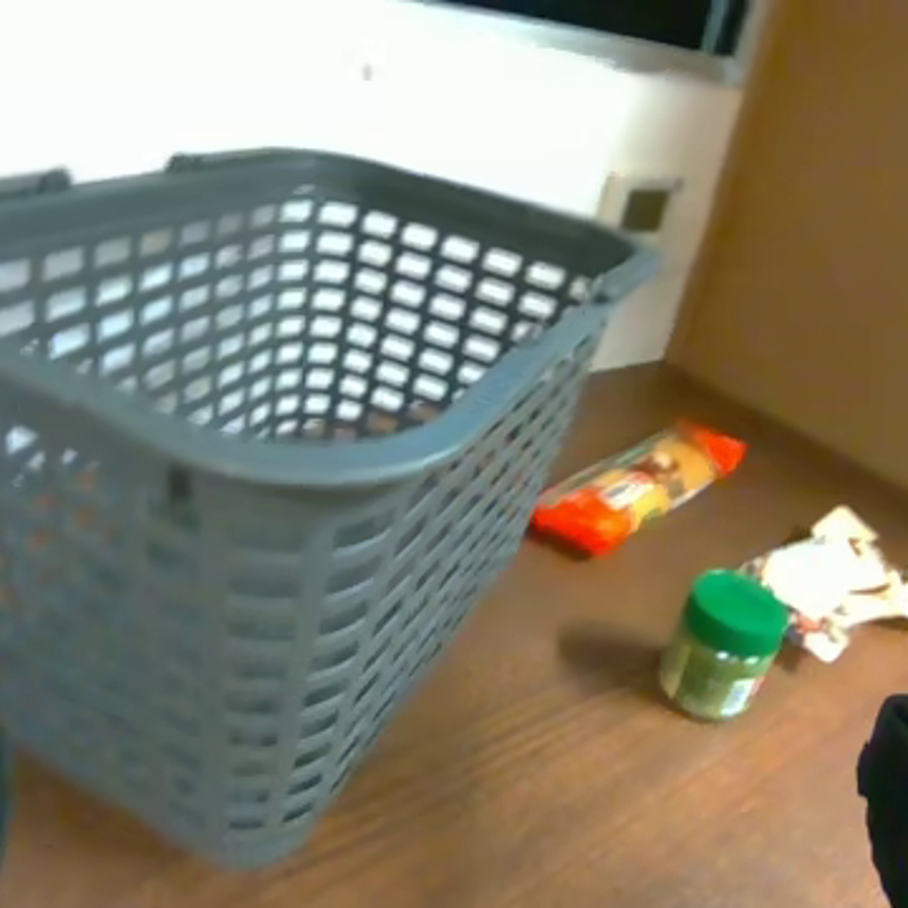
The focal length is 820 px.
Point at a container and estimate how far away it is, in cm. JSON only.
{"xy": [725, 644], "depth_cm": 53.3}
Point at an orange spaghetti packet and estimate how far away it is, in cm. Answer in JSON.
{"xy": [596, 508], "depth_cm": 72.2}
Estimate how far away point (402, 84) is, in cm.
70.6
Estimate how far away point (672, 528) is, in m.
0.785
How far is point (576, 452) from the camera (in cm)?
88.6
